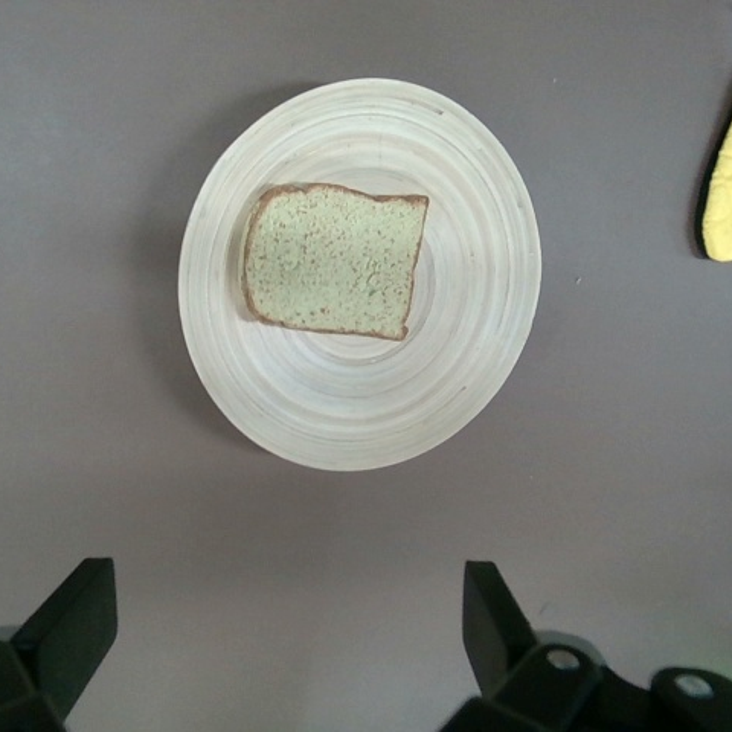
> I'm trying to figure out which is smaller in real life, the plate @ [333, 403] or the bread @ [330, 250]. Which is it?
The bread.
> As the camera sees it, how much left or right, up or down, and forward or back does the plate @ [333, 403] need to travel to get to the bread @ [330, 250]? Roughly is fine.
Left by 0 cm; up by 12 cm; back by 5 cm.
